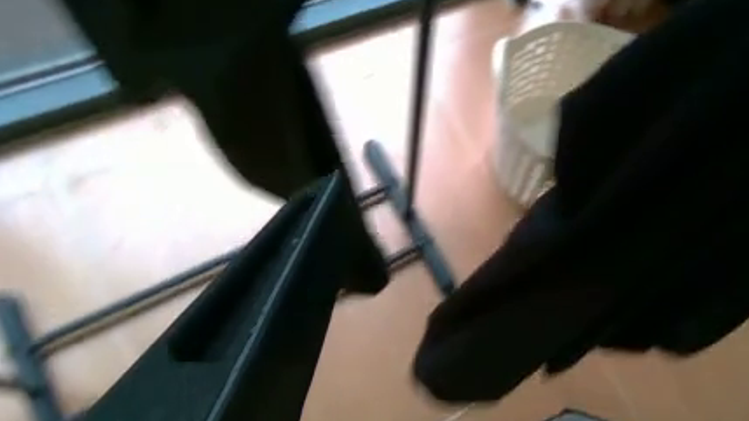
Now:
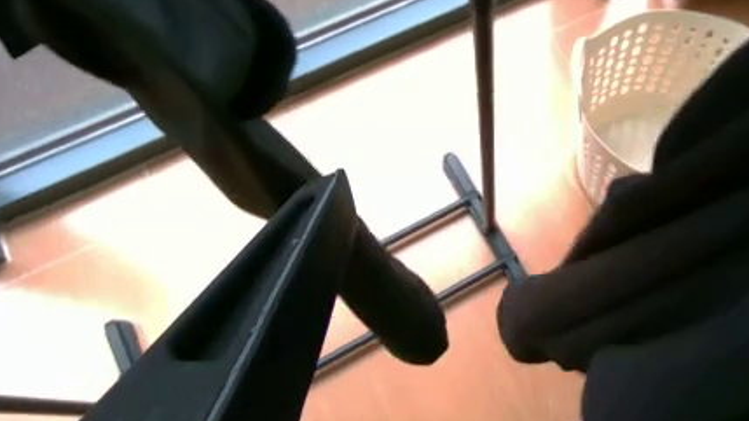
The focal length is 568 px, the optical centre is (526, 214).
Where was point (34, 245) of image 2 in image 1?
out of view
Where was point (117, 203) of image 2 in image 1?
[6, 170]
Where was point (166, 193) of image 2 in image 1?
[65, 162]
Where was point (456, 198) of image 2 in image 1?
[376, 183]
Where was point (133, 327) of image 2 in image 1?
[25, 297]
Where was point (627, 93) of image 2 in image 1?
[540, 95]
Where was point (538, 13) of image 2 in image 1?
[462, 17]
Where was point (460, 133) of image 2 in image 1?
[385, 122]
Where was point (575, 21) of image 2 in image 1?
[494, 27]
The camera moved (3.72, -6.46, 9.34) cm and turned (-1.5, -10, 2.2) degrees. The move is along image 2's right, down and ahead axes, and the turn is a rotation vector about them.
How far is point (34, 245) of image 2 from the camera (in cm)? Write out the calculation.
Match in image 1: out of view, so can't triangulate
Depth: about 121.4 cm
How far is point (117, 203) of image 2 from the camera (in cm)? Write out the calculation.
Match in image 1: (6, 170)
Lens distortion: too large to triangulate
Depth: about 125.5 cm
